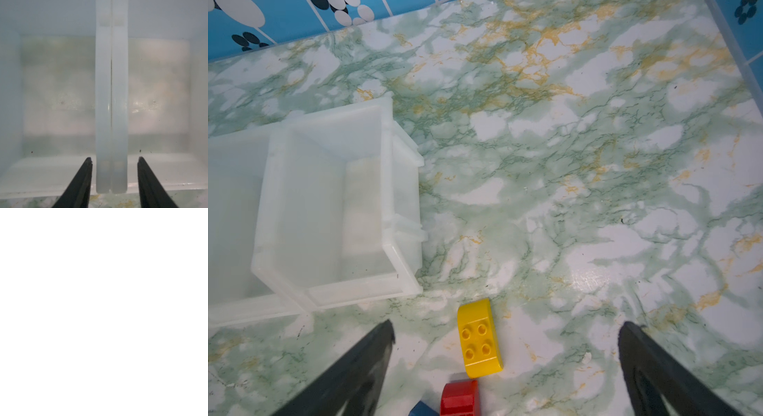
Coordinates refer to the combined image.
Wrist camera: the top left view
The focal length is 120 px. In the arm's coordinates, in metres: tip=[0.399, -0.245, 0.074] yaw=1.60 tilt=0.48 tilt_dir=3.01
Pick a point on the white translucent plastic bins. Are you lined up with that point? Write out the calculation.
White translucent plastic bins: pixel (111, 90)
Spot straight below the gripper: (112, 163)
Gap right in the picture ~ -0.002 m
Gap up in the picture ~ 0.054 m
Picture right, in the arm's axes = (cos(yaw), sin(yaw)) = (cos(1.60), sin(1.60)) = (-0.029, 1.000)
Picture up, in the arm's axes = (-sin(yaw), cos(yaw)) = (-1.000, -0.029)
Move = gap right * picture right + gap up * picture up = -0.002 * (-0.029, 1.000) + 0.054 * (-1.000, -0.029) = (-0.054, -0.004) m
New position = tip + move = (0.399, -0.245) + (-0.054, -0.004) = (0.345, -0.249) m
Length of the move = sqrt((-0.054)**2 + (-0.004)**2) = 0.054 m
Lined up (within 0.02 m)? 0.054 >= 0.02, so no
